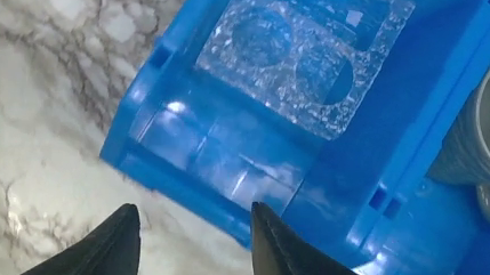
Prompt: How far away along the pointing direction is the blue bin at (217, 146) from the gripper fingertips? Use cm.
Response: 14.8 cm in the pointing direction.

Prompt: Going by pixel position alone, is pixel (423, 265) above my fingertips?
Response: No.

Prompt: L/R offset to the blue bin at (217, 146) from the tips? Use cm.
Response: Something like 1.0 cm to the right.

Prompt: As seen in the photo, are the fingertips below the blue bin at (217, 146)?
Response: Yes.

